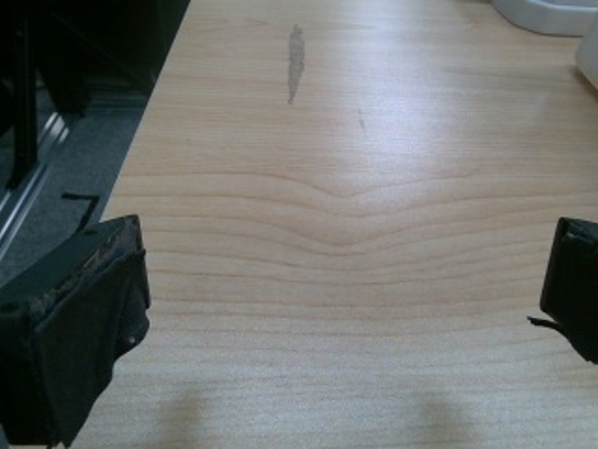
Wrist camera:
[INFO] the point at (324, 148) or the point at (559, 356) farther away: point at (324, 148)
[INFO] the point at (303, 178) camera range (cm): 16
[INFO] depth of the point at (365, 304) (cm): 13
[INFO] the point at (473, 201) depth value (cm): 16
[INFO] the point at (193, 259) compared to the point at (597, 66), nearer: point at (193, 259)
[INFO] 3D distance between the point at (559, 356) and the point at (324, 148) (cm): 11
